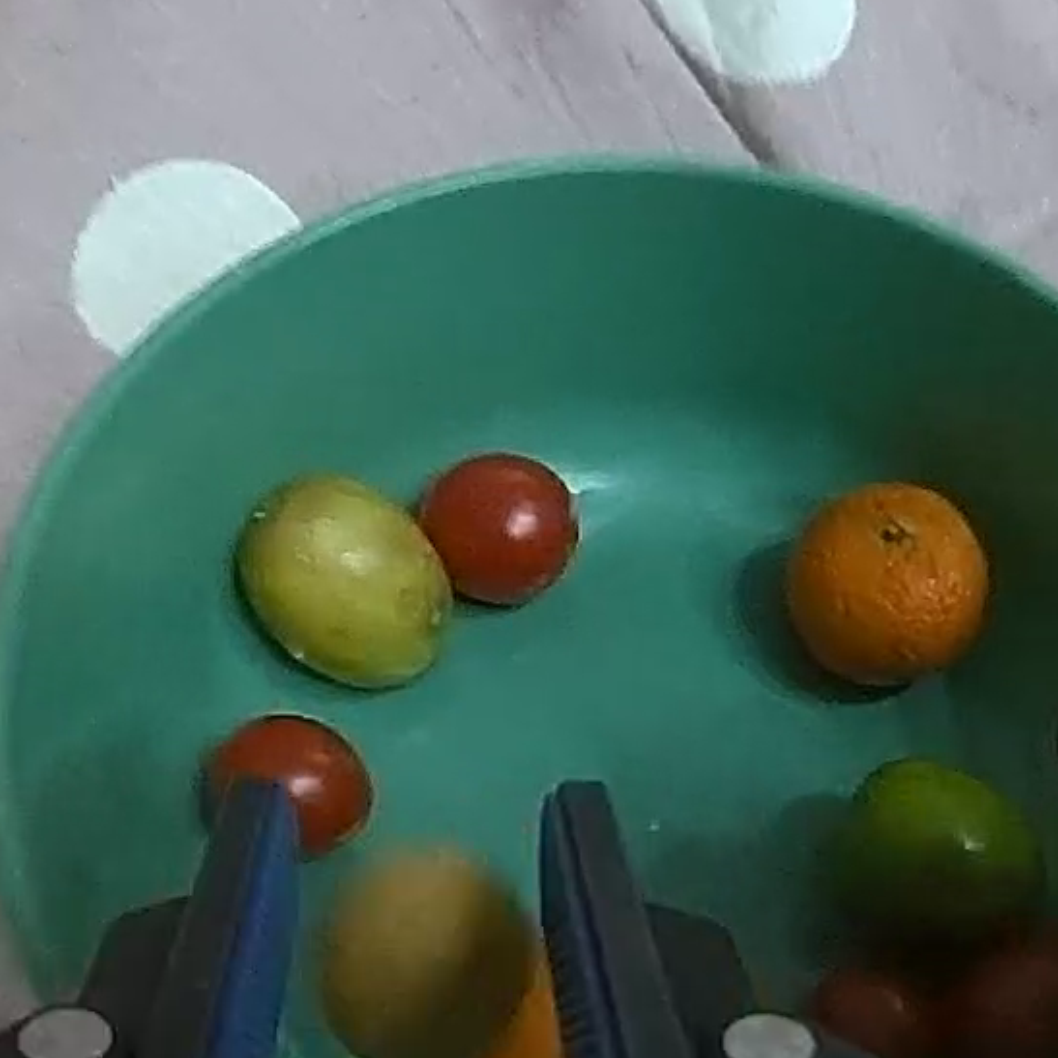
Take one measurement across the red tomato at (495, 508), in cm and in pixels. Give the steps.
Physical size: about 3.1 cm
Opposite edges: (469, 458), (539, 594)
Apparent size = sqrt((539 - 469)^2 + (594 - 458)^2) = 153 px
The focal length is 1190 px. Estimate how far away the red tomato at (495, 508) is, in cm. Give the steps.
Distance from the camera = focal length * physical size / apparent size = 1190 * 3.1 / 153 = 24.1 cm
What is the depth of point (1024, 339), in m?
0.203
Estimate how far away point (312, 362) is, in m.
0.216
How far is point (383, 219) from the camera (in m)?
0.211
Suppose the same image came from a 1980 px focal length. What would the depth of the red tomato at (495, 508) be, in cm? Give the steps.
Distance from the camera = focal length * physical size / apparent size = 1980 * 3.1 / 153 = 40.1 cm
